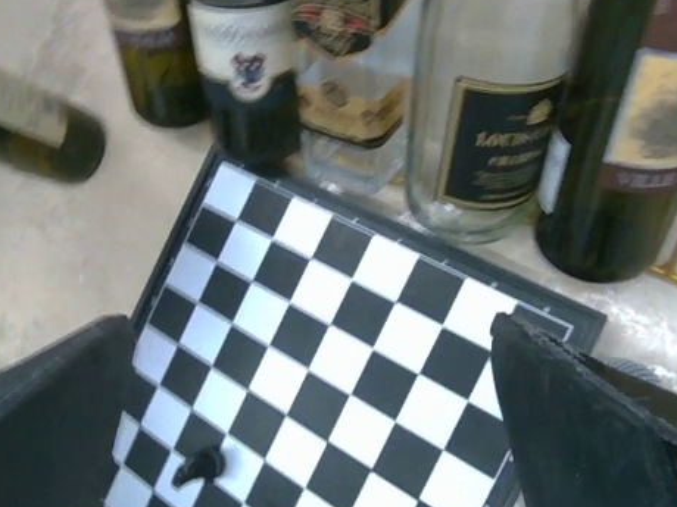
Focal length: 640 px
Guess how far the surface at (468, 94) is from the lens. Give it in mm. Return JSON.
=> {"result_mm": 328}
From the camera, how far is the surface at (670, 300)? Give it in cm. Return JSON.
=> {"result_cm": 39.6}
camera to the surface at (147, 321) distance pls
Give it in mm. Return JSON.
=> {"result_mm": 508}
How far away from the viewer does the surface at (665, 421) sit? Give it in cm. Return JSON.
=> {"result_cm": 8.8}
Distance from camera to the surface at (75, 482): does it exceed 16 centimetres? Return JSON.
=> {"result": false}
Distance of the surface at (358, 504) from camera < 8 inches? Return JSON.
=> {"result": false}
